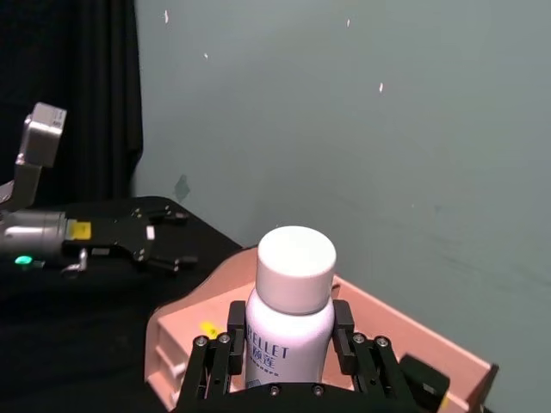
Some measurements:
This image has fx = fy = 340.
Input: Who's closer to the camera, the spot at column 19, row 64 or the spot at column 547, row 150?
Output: Checking the spot at column 19, row 64 against the spot at column 547, row 150, the one with less depth is the spot at column 547, row 150.
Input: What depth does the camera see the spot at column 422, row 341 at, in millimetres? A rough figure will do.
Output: The photo places the spot at column 422, row 341 at a depth of 335mm.
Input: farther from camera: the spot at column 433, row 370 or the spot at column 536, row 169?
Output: Of the spot at column 433, row 370 and the spot at column 536, row 169, the one farther from the camera is the spot at column 536, row 169.
